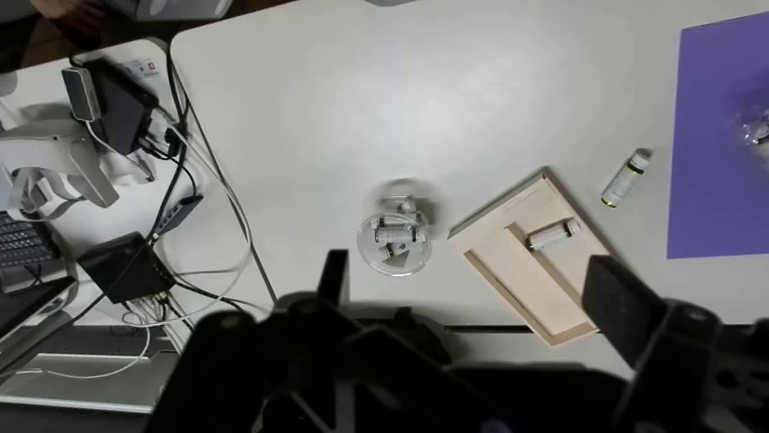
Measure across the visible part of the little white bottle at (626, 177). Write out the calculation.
Real size: about 8.3 cm
Edge pixels: (605, 204), (645, 155)
Size in the image = sqrt((645 - 605)^2 + (204 - 155)^2) = 63 px
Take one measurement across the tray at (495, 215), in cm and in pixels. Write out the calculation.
Real size: about 19.2 cm
Edge pixels: (502, 297), (593, 226)
Size in the image = sqrt((593 - 502)^2 + (297 - 226)^2) = 115 px
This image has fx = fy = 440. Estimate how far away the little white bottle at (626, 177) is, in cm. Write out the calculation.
Depth = focal length * real size / size in the image = 440 * 8.3 / 63 = 58.0 cm
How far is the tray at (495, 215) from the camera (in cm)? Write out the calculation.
Depth = focal length * real size / size in the image = 440 * 19.2 / 115 = 73.5 cm
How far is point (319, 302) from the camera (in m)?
0.117
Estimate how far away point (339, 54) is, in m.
0.619
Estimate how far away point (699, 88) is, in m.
0.543
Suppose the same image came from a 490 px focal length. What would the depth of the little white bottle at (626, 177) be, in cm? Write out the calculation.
Depth = focal length * real size / size in the image = 490 * 8.3 / 63 = 64.6 cm
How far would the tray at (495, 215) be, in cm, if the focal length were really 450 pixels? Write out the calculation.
Depth = focal length * real size / size in the image = 450 * 19.2 / 115 = 75.1 cm
